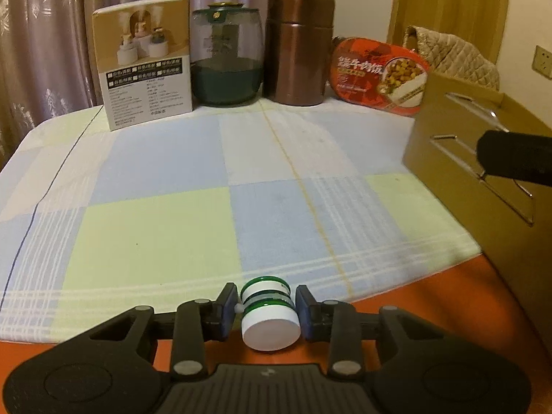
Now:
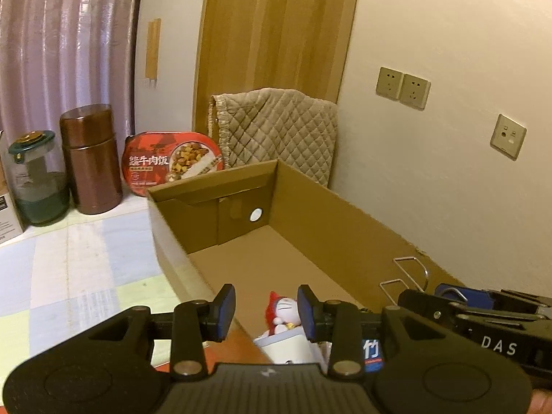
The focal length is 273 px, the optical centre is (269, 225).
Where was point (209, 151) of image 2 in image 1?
[424, 73]
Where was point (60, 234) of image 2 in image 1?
[255, 116]
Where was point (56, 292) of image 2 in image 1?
[273, 170]
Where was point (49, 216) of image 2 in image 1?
[232, 98]
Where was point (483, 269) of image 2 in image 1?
out of view
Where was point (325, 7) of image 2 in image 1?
out of view
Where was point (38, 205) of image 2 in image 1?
[225, 80]
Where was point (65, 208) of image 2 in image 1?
[253, 94]
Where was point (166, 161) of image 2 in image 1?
[381, 71]
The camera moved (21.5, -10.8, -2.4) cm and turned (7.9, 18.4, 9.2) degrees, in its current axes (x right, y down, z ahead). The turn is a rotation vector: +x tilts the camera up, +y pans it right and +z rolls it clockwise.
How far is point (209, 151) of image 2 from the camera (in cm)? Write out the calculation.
In image 1: (424, 73)
Lens distortion: too large to triangulate
Depth by eye ≈ 50.5 cm
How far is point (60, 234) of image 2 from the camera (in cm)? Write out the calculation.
In image 1: (255, 116)
Lens distortion: too large to triangulate
Depth by eye ≈ 38.3 cm
